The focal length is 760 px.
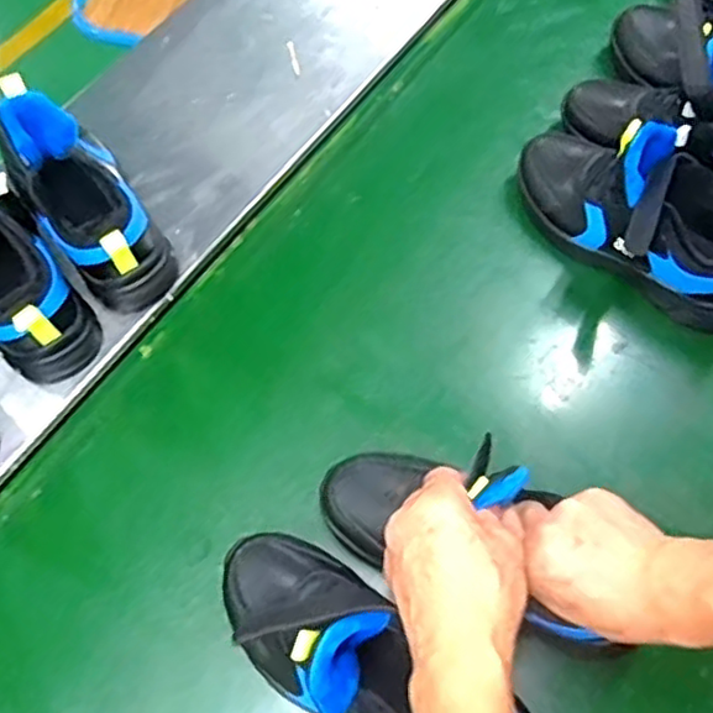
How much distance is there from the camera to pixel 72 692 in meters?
0.581

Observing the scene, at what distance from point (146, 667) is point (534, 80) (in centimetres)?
70.2

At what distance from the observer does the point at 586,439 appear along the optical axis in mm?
647

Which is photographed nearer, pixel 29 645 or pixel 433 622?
pixel 433 622

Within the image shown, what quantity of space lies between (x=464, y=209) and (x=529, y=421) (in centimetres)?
24.4

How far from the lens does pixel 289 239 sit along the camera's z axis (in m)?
0.748

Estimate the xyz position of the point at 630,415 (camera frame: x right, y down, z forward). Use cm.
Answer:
(24.3, 5.2, 65.6)

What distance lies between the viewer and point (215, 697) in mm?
577

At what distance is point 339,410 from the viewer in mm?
667

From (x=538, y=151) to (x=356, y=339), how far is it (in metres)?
0.270

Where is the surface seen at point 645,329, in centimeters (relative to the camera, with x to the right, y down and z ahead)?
(27.9, -2.6, 71.4)

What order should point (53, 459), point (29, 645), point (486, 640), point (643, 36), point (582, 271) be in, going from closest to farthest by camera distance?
point (486, 640) < point (29, 645) < point (53, 459) < point (582, 271) < point (643, 36)

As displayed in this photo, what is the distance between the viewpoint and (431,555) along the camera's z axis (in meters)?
0.413

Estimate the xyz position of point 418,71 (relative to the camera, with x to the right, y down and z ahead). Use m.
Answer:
(0.071, -0.325, 0.856)

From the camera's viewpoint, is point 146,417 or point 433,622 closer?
point 433,622

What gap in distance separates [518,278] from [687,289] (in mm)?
161

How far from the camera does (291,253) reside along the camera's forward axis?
0.734 m

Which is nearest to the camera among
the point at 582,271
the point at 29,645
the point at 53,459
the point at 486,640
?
the point at 486,640

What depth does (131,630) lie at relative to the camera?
599 millimetres

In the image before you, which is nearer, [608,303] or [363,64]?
[608,303]

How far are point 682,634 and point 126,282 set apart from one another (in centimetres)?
51.8

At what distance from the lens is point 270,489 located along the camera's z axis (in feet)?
2.093

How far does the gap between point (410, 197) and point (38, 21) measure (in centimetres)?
179.3
